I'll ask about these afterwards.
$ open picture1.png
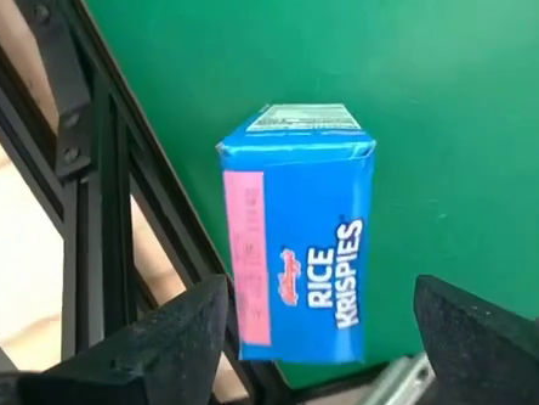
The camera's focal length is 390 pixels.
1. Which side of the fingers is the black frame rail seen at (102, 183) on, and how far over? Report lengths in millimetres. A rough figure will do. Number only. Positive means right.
-94
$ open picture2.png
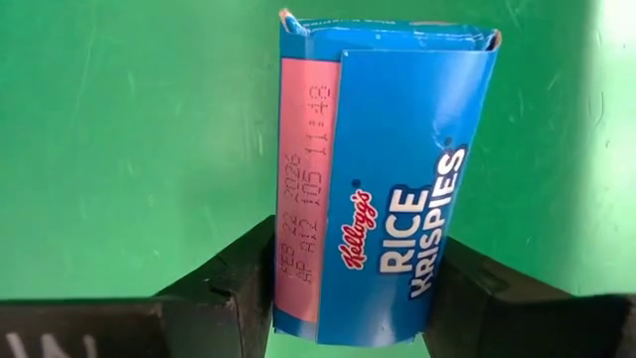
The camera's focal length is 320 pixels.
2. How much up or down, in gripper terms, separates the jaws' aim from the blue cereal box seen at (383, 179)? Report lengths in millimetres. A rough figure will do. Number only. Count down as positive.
-32
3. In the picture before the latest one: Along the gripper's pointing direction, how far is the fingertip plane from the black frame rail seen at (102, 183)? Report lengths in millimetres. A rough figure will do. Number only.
77
